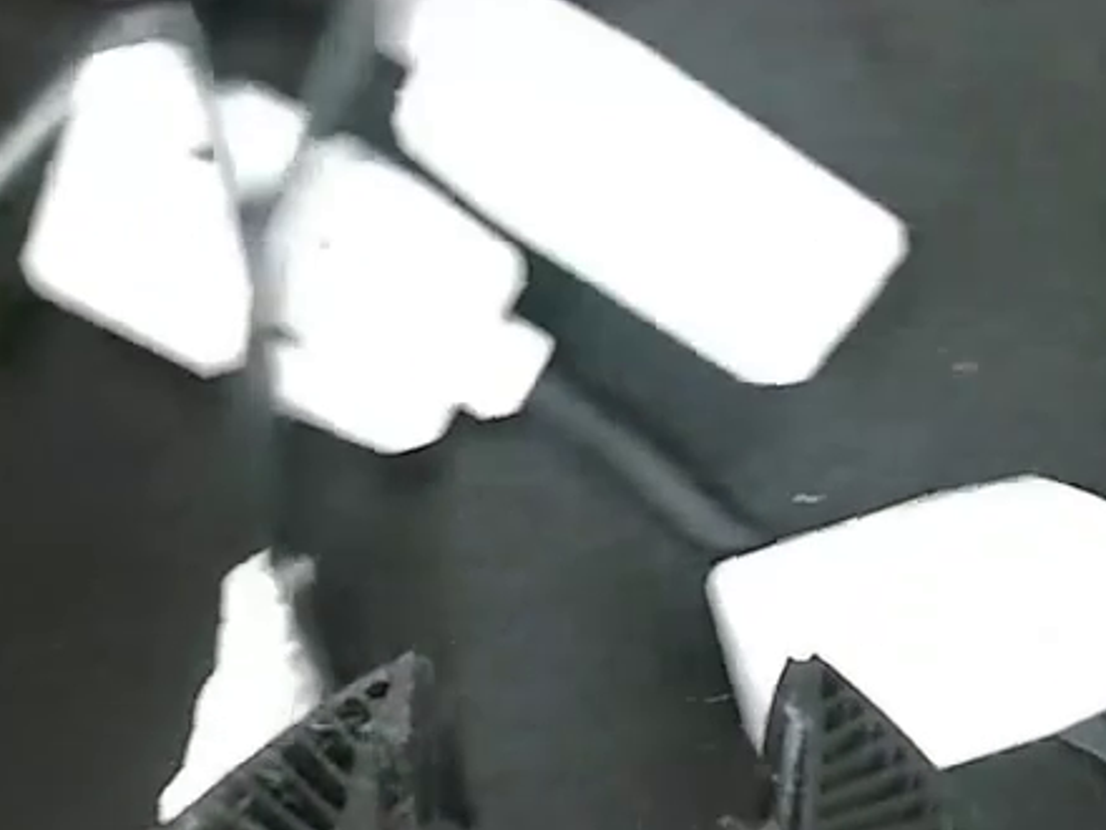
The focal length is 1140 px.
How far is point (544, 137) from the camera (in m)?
0.12
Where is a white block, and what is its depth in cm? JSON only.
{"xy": [941, 614], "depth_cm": 14.1}
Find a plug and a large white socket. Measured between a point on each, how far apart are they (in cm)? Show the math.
Plug: pixel (385, 298), depth ≈ 13.3 cm
Large white socket: pixel (647, 174), depth ≈ 12.3 cm
Difference across the image ≈ 3.1 cm
Depth difference = 13.3 − 12.3 = 1.0 cm
Total distance = √(difference across the image² + depth difference²) = √(3.1² + 1.0²) = 3.3 cm
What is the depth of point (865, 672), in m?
0.14
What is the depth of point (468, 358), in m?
0.14
